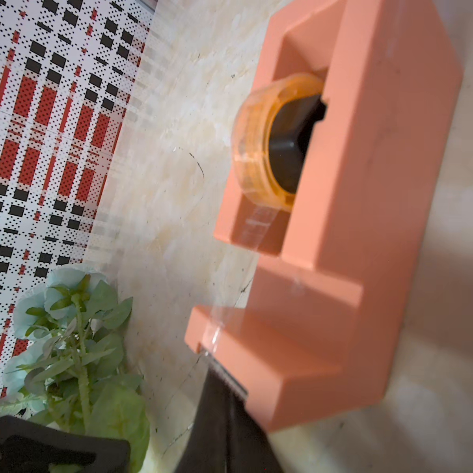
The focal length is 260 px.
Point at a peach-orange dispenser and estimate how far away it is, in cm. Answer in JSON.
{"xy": [362, 160], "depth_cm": 6.6}
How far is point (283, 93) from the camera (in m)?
0.076
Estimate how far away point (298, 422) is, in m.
0.065
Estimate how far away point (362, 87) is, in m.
0.063
